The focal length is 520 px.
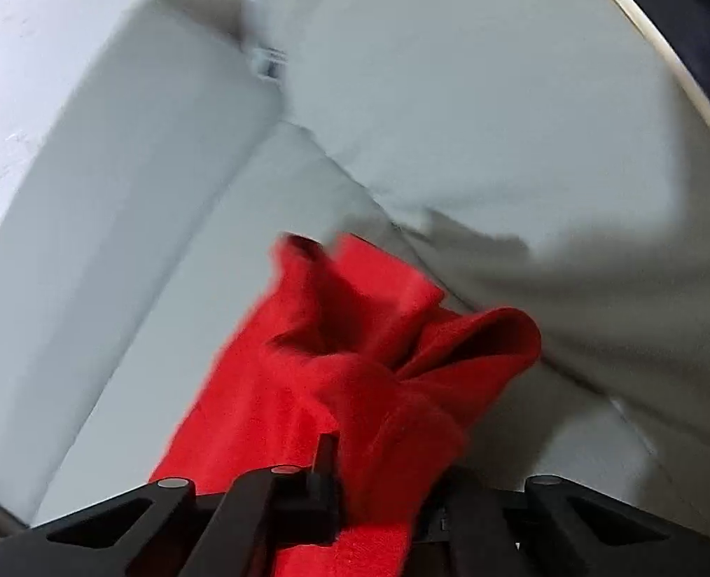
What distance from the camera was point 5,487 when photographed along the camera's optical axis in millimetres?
701

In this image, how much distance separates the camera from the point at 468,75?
239 mm

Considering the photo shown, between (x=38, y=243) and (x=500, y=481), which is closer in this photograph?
(x=500, y=481)

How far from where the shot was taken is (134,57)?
537 millimetres

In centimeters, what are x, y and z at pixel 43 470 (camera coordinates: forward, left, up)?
(68.4, 49.7, -28.1)

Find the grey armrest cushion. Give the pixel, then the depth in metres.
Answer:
[491,75], 0.224 metres

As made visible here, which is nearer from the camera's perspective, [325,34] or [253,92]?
[325,34]

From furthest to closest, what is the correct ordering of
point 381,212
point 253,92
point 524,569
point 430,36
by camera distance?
point 253,92, point 381,212, point 430,36, point 524,569

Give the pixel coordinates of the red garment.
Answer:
[386,390]

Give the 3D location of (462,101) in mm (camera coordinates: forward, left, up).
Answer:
(243, -53, 93)

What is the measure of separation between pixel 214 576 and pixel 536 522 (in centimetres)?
5.4

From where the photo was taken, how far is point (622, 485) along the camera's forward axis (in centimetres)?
13.9

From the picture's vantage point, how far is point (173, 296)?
55.6cm

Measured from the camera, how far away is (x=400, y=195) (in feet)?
0.996

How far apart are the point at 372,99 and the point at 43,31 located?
56.3 cm

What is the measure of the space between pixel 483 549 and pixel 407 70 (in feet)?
0.911

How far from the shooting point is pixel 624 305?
0.156 meters

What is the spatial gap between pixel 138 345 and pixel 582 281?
1.751 feet

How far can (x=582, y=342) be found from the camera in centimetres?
16.9
